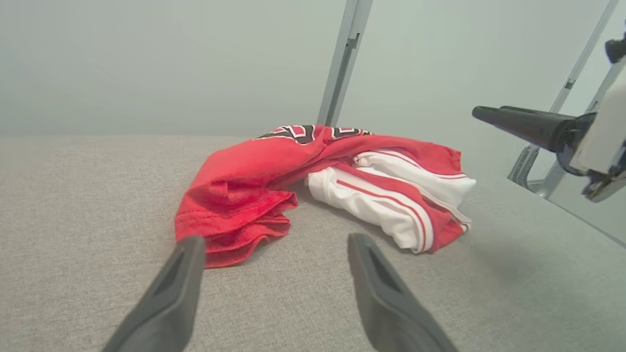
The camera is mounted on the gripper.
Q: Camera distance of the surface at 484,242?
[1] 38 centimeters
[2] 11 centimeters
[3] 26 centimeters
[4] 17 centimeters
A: [1] 38 centimeters
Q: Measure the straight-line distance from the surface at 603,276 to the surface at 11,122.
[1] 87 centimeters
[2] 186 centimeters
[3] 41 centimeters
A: [1] 87 centimeters
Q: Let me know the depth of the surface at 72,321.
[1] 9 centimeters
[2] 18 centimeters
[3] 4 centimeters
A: [2] 18 centimeters
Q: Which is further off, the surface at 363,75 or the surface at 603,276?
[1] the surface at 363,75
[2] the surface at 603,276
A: [1] the surface at 363,75
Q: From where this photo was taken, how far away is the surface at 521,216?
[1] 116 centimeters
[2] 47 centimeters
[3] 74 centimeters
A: [2] 47 centimeters
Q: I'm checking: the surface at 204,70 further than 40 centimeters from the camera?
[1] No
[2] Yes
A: [2] Yes
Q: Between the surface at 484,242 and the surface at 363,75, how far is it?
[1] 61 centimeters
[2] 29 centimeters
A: [1] 61 centimeters
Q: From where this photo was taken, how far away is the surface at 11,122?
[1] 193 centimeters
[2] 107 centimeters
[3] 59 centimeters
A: [3] 59 centimeters
